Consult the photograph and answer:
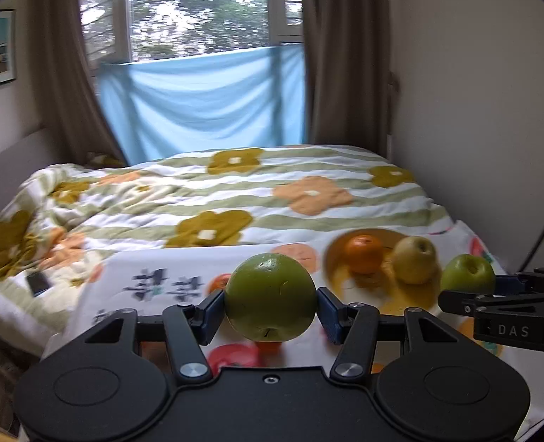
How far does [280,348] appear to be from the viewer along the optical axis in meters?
0.288

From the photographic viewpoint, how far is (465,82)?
0.725 metres

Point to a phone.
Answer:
(38,283)

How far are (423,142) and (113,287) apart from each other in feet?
4.443

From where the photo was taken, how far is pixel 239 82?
1.437 meters

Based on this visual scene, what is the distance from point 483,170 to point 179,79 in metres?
1.637

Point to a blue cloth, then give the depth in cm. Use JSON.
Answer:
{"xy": [205, 99], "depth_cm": 146.3}

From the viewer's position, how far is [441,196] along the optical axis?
1040 millimetres

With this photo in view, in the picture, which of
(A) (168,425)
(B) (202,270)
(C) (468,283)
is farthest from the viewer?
(B) (202,270)

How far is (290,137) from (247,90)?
0.417 metres

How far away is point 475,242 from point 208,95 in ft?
5.067

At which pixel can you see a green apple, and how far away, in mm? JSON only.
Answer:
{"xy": [271, 297], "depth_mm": 124}

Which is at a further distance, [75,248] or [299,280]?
[75,248]

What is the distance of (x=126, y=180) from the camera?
1.104 metres

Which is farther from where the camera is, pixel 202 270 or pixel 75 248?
pixel 75 248

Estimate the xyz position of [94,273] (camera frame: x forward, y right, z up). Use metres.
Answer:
(0.390, -0.320, -0.090)

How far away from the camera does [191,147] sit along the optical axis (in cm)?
160.1

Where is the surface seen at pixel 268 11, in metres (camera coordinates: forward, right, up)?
(1.206, -0.019, 1.261)

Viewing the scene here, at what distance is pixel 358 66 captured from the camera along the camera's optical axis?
1.270 m

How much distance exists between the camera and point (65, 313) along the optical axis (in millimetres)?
512
